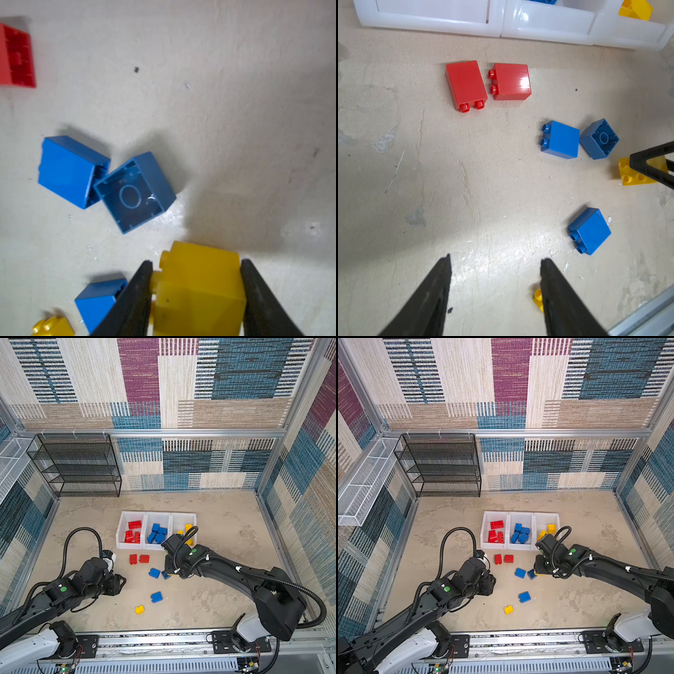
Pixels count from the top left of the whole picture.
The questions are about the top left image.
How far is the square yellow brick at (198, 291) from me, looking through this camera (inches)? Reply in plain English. The square yellow brick at (198, 291) sits 3.2 in from the camera.
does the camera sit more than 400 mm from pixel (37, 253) no
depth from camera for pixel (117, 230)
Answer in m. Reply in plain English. The camera is separated from pixel (117, 230) by 0.148 m.
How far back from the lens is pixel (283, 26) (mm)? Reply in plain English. From the viewpoint of this photo, pixel (283, 26) is 82 mm away.
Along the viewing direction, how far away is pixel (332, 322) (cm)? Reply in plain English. Relative to the camera, pixel (332, 322) sits at a depth of 10.3 cm.
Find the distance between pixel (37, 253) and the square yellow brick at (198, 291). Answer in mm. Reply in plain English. As the crow flies, pixel (37, 253) to the square yellow brick at (198, 291) is 164 mm.
